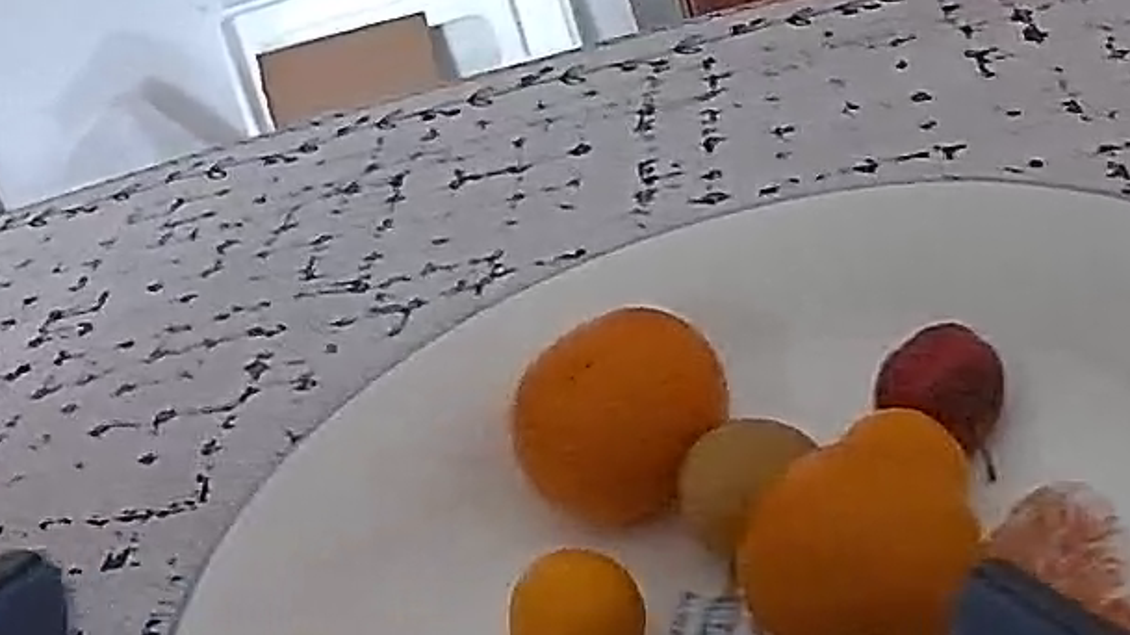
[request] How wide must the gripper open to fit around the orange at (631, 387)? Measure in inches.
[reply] 1.3
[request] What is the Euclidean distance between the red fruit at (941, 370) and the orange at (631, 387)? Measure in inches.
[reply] 2.3
